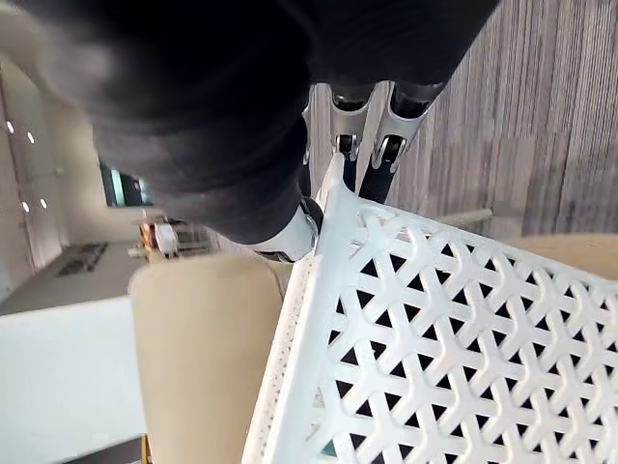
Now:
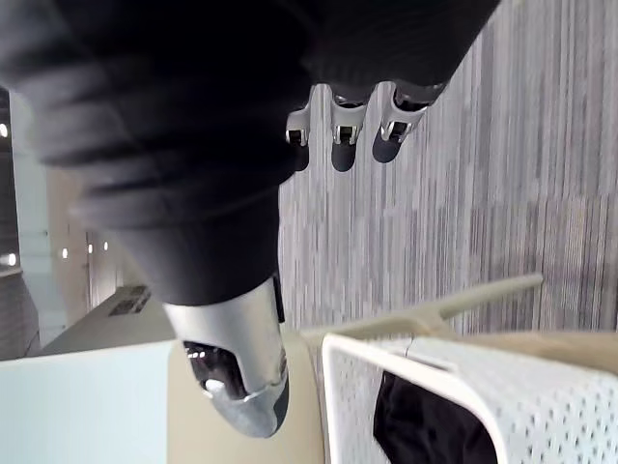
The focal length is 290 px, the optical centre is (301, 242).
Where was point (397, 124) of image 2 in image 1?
on the gripper
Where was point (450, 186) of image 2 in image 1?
hidden
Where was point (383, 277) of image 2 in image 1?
hidden
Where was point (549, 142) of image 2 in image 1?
[508, 80]
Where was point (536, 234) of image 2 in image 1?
[488, 172]
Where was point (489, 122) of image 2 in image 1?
hidden
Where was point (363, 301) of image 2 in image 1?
hidden
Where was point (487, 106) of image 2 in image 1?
hidden
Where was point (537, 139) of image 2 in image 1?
[496, 77]
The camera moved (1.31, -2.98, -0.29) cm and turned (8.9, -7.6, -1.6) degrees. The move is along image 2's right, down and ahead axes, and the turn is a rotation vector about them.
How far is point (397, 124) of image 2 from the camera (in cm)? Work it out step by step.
Same point in image 1: it moves with the camera, so can't triangulate
Depth by eye ≈ 13.8 cm
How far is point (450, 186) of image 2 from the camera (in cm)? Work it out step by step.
Same point in image 1: hidden, so can't triangulate
Depth by eye ≈ 84.9 cm
